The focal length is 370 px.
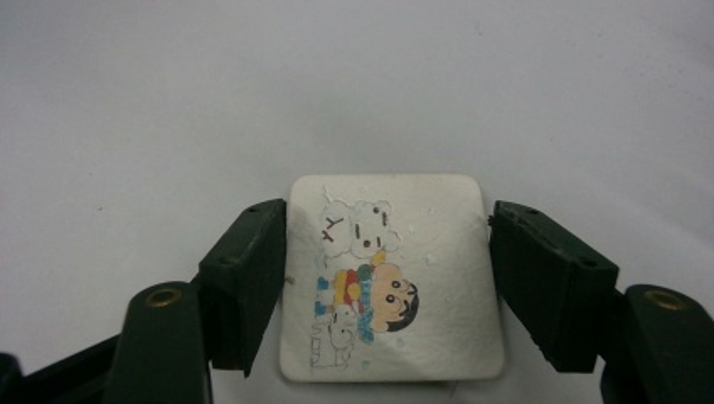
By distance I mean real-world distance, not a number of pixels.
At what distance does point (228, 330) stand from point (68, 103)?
121 mm

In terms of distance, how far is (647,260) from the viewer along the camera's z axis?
10.9 centimetres

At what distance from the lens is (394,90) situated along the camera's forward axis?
13.3 cm

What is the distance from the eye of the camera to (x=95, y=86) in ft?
0.443

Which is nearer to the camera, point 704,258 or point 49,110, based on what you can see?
point 704,258

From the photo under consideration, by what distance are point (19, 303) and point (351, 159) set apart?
10.6 centimetres

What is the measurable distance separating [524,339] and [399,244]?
42mm

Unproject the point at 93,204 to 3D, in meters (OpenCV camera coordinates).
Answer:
(-0.084, 0.001, 0.117)

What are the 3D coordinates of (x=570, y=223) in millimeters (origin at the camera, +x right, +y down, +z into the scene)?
(67, 7, 114)

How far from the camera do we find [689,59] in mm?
137

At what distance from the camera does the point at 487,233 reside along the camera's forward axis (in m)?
0.093

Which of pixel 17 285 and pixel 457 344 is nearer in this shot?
pixel 457 344

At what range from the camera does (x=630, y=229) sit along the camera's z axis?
0.113m

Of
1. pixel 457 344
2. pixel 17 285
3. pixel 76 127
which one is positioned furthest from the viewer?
pixel 76 127

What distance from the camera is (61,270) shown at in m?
0.109

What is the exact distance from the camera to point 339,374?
92mm

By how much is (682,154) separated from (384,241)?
11.2cm
